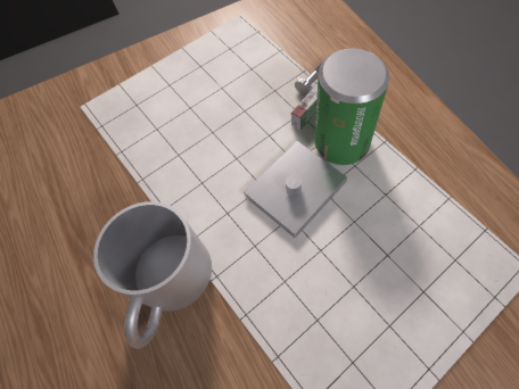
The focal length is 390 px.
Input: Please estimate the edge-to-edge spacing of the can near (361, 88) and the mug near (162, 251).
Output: about 6.5 inches
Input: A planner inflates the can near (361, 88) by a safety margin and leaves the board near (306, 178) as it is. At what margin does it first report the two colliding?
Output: about 0.2 inches
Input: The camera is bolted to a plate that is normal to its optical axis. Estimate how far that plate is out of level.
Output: about 26 deg
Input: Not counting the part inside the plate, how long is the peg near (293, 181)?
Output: about 0.8 inches
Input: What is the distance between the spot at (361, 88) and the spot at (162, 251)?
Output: about 10.2 inches
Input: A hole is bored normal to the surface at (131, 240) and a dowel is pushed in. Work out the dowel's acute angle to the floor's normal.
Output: about 90 deg
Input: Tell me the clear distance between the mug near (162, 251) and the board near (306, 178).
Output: about 2.7 inches
